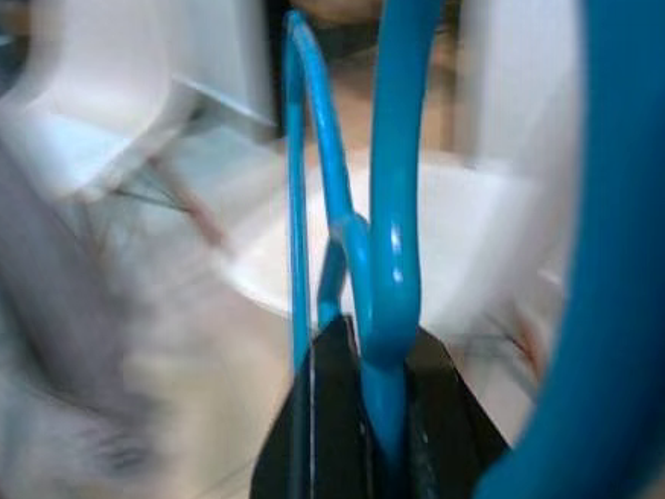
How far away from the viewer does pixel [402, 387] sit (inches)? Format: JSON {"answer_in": 3.0}
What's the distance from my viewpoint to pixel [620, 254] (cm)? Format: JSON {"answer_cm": 4.6}
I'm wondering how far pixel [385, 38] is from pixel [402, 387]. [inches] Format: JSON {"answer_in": 1.8}
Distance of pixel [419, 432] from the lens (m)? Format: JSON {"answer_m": 0.070}
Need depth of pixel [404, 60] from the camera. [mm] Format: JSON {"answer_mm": 80}
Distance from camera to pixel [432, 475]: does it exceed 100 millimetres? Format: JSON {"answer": false}
